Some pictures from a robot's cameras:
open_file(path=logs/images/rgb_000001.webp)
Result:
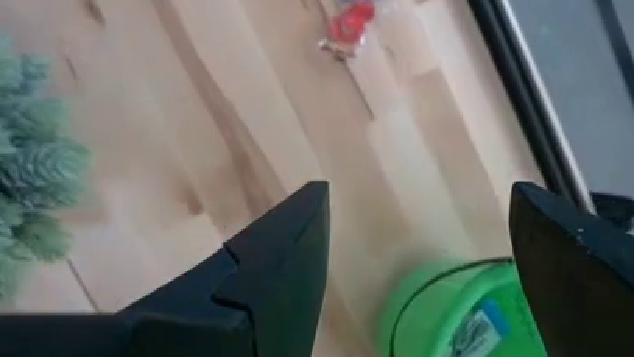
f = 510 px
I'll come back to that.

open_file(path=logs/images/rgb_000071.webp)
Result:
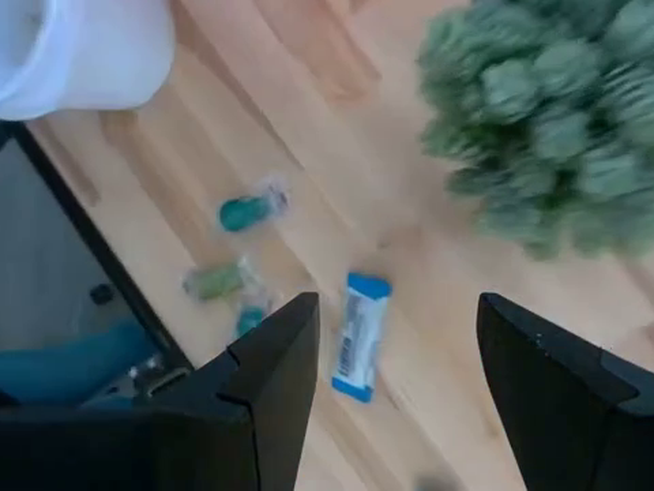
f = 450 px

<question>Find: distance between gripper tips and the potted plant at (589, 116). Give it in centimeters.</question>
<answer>10.4 cm</answer>
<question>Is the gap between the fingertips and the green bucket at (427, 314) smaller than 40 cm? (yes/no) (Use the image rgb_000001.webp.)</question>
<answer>yes</answer>
